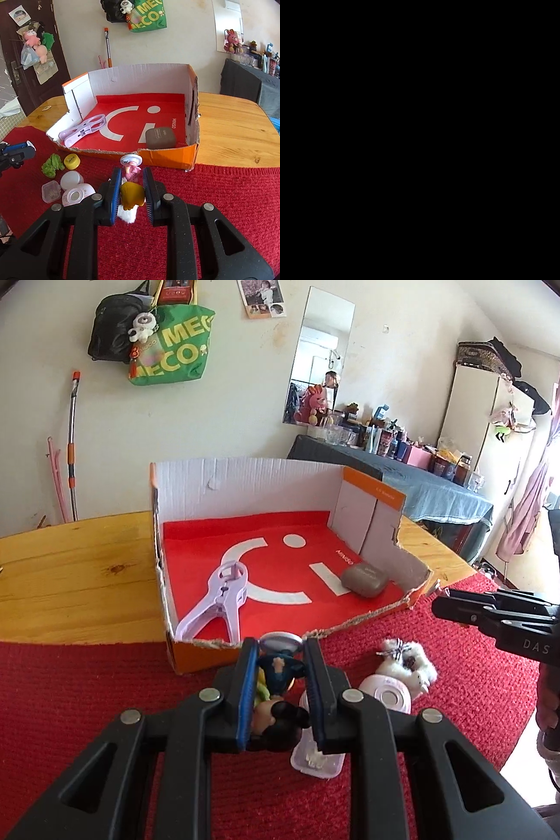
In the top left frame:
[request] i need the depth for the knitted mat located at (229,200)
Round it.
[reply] about 14 centimetres
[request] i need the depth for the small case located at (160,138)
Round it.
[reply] about 21 centimetres
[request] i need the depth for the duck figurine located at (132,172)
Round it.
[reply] about 11 centimetres
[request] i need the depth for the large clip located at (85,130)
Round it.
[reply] about 26 centimetres
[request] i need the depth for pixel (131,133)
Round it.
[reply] about 26 centimetres
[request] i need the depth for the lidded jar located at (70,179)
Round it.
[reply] about 18 centimetres
